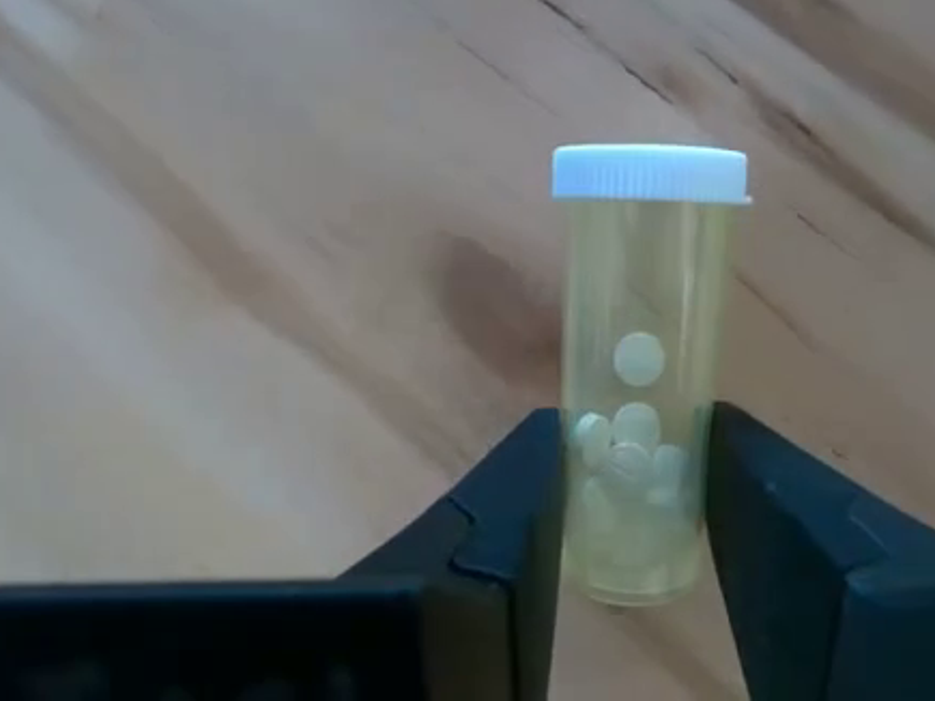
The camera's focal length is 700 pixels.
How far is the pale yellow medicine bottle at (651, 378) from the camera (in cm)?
9.8
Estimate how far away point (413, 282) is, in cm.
13.1
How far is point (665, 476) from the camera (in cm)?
9.8
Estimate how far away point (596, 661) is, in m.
0.128
